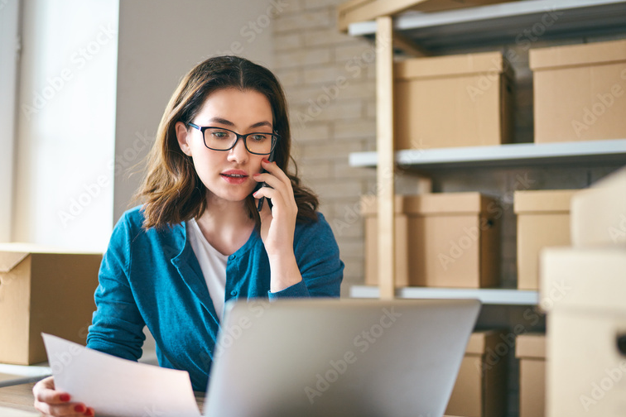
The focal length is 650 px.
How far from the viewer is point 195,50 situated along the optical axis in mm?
2436

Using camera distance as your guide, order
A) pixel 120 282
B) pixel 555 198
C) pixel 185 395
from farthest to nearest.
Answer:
1. pixel 555 198
2. pixel 120 282
3. pixel 185 395

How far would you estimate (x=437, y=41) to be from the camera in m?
2.46

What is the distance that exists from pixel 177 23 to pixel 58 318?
117 cm

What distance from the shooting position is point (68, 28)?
2157mm

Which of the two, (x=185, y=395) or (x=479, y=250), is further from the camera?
(x=479, y=250)

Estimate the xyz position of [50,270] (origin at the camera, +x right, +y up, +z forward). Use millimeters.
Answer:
(-703, -166, 1712)

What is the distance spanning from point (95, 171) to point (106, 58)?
37 centimetres

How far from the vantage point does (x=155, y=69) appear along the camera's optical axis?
7.38 feet

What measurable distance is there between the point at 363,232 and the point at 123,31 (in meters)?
1.23

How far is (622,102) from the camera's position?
195 cm

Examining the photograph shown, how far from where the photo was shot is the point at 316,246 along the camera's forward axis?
1.42 metres

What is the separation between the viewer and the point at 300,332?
2.09 feet

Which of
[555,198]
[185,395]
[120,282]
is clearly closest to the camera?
[185,395]

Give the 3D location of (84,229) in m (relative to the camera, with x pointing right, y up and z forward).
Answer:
(-0.75, -0.07, 2.12)

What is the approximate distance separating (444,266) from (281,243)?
98 cm

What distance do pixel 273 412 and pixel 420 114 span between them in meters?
1.65

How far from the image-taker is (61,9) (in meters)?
2.17

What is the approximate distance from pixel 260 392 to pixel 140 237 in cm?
81

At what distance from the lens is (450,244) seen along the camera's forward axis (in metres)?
2.13

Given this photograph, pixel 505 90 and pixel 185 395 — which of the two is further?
pixel 505 90

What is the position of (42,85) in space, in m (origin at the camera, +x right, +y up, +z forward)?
(-0.92, 0.42, 2.18)

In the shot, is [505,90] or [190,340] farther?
[505,90]
